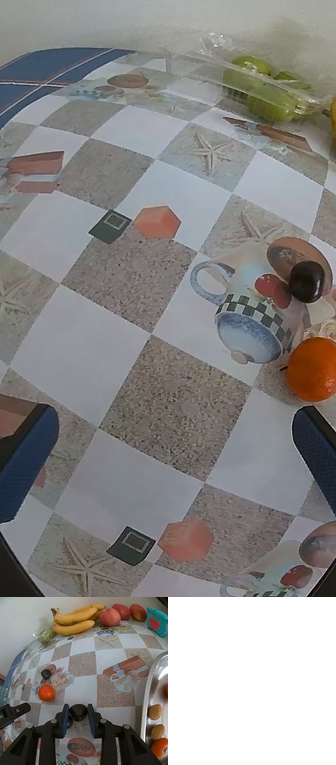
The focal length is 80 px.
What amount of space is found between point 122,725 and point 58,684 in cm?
15.5

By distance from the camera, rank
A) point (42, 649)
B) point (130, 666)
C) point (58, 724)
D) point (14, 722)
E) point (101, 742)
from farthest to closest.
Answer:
point (42, 649), point (14, 722), point (130, 666), point (101, 742), point (58, 724)

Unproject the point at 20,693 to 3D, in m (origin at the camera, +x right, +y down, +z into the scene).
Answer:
(-0.240, 0.044, 0.227)

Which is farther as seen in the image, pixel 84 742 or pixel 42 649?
pixel 42 649

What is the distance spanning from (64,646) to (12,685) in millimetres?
334

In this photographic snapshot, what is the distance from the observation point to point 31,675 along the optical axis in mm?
237

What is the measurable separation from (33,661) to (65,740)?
0.976 ft

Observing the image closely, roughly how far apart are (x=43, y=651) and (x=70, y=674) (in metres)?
0.186

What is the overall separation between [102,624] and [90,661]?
0.177 meters

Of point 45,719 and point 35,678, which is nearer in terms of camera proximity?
point 45,719

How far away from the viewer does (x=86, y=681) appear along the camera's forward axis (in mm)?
153

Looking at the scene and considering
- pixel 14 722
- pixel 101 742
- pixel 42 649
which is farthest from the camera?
pixel 42 649

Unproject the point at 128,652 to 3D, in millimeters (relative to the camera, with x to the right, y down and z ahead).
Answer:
(97, -62, 146)

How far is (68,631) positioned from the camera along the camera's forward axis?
234 millimetres

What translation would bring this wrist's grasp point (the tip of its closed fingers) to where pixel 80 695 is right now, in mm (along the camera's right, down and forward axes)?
(3, -17, 19)

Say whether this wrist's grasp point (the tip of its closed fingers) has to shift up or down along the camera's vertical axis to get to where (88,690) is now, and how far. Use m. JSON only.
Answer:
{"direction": "up", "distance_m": 0.027}

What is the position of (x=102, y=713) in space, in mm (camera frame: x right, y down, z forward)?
(31, 53, 120)

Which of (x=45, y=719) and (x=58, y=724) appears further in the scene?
(x=45, y=719)

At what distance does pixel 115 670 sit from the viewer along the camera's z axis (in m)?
0.142

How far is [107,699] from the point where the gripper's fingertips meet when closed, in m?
0.052

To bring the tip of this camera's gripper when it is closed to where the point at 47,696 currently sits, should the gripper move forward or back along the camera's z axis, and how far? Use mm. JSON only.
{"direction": "forward", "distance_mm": 19}

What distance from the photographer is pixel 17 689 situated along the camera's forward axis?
0.812 ft

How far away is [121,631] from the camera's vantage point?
0.180 m

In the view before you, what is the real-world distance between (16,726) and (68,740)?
23.0 centimetres

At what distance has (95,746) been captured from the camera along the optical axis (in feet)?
0.318

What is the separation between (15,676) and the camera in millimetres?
297

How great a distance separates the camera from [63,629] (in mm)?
235
